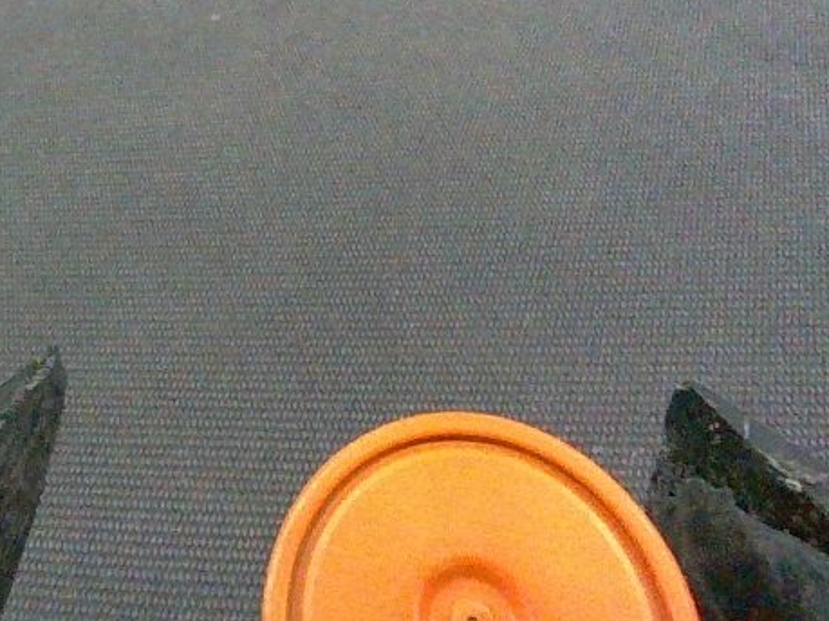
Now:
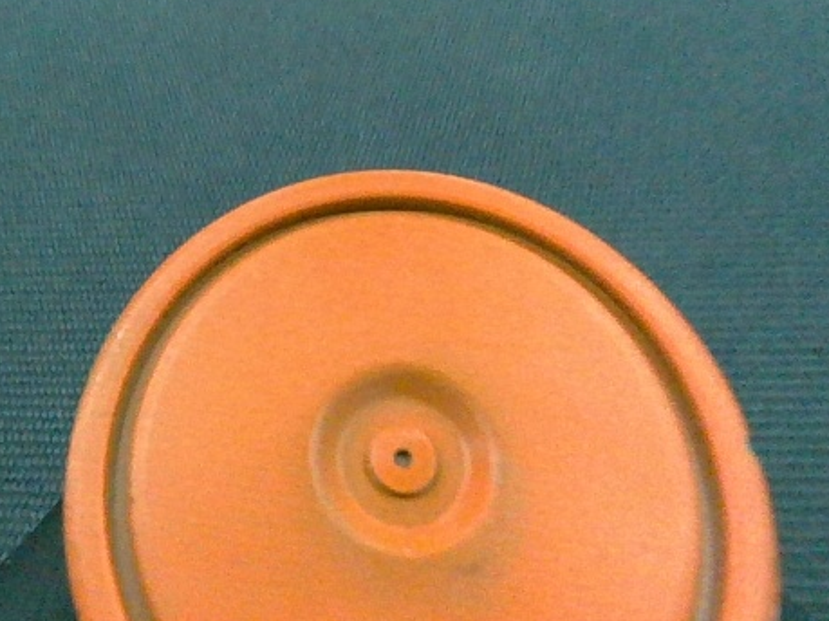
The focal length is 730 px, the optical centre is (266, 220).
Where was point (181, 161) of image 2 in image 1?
[247, 282]
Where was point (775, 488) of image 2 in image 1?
out of view
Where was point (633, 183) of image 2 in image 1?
[675, 315]
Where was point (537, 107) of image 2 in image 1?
[582, 234]
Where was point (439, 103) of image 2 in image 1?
[488, 229]
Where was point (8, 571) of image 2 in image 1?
on the gripper
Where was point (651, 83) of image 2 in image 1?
[693, 212]
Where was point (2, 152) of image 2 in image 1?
[84, 268]
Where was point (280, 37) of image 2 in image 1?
[338, 158]
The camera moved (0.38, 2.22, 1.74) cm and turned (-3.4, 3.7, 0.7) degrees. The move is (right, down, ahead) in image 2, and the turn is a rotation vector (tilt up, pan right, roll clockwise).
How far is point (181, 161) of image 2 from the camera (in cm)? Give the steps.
In image 1: (247, 282)
Lens distortion: small
Without the rotation = (247, 282) rotated by (3.4, -3.7, -0.7) degrees = (200, 239)
Shift in y = 239 - 161 = 78 px
Pixels from centre = 239 - 220 = 19 px
Depth = (focal length * move down - pixels from centre * move ahead) / shift = (730 * 2.22 - 19 * 1.74) / 78 = (1620.6 - 33.06) / 78 = 1587.54 / 78 = 20.4 cm
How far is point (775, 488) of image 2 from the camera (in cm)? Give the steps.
In image 1: out of view, so can't triangulate
Depth: about 14.2 cm
